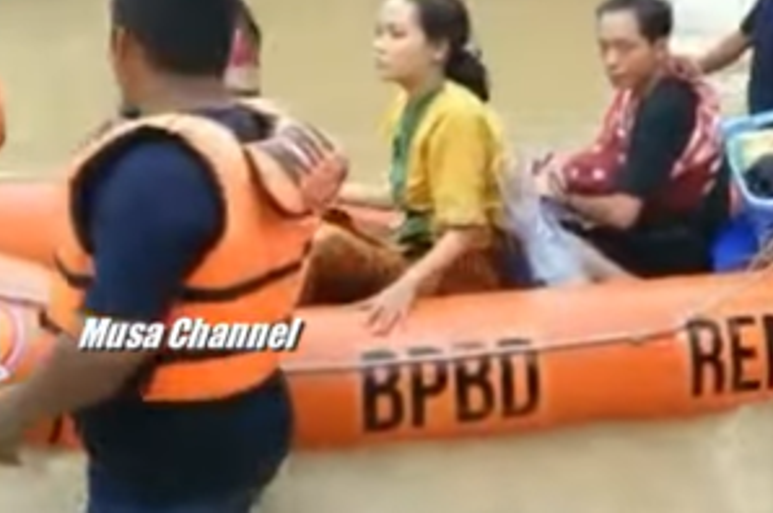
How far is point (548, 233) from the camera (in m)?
4.992
